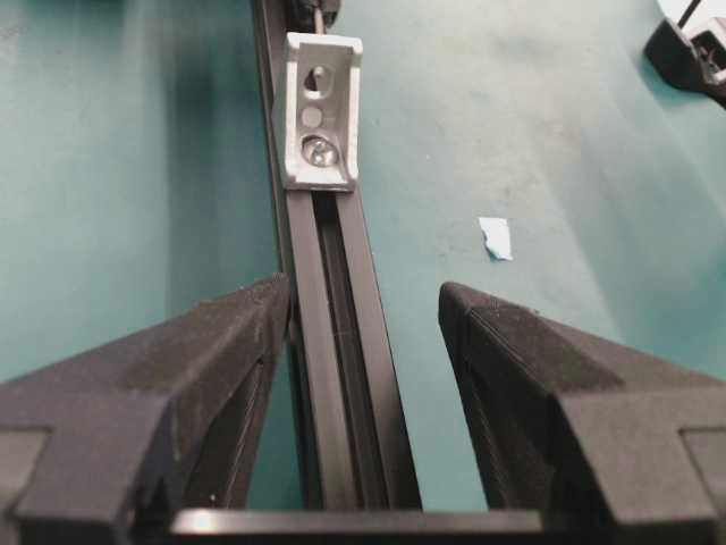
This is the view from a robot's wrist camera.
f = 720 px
Q1. Estimate how far point <67, 287> lies from point <174, 229> in the physical scene.
A1. I get 3.4 centimetres.

Q2. Relative to the camera, is point <705, 241> nearer than point <67, 287>?
A2. no

Q3. Tell me if point <431, 395> is beyond 9 centimetres from the camera.
A3. yes

Q4. Which object lies further away from the lens, point <344, 343> or point <512, 326>?
A4. My answer is point <344, 343>.

Q5. What's the depth of point <213, 147> in this frame?
A5. About 23.2 centimetres.

Q6. Camera-to-point <174, 229> range?
A6. Its depth is about 20.9 centimetres.

